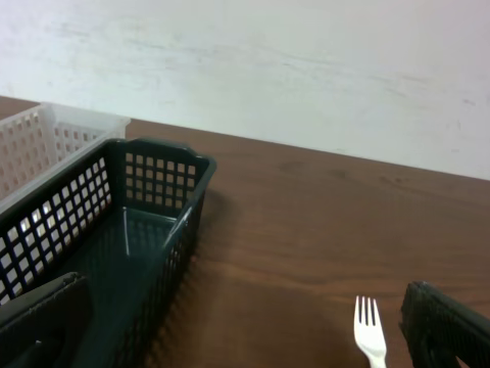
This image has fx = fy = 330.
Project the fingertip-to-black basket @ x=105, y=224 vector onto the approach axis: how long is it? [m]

0.236 m

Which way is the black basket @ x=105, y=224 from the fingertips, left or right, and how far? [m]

Left by 0.153 m

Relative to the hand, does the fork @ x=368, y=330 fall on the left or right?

Right

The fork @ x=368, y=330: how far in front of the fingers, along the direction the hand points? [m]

0.139 m

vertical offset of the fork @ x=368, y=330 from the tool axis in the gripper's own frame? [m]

Down by 0.168 m

